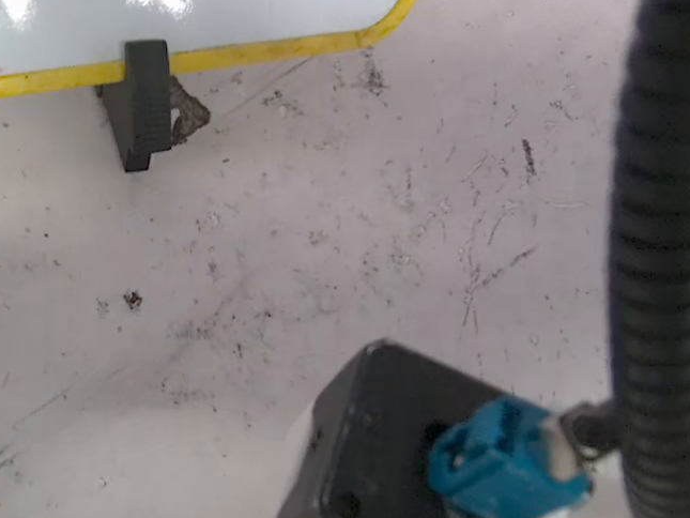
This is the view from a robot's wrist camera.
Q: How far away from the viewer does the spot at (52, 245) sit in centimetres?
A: Approx. 22.2 centimetres
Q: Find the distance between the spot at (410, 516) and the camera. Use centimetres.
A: Approx. 10.8 centimetres
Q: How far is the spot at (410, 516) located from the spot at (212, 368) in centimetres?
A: Approx. 13.6 centimetres
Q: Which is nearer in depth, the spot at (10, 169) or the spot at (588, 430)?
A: The spot at (588, 430)
